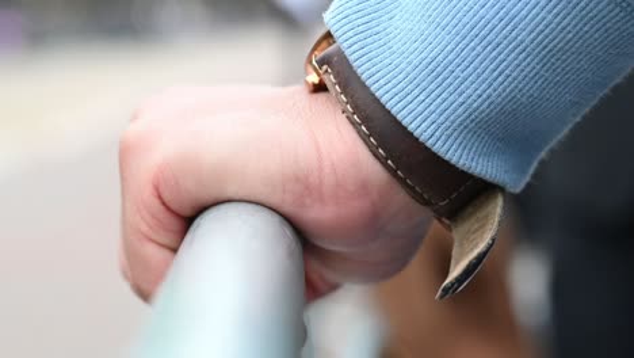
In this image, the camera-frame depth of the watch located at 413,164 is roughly 46.7 cm.
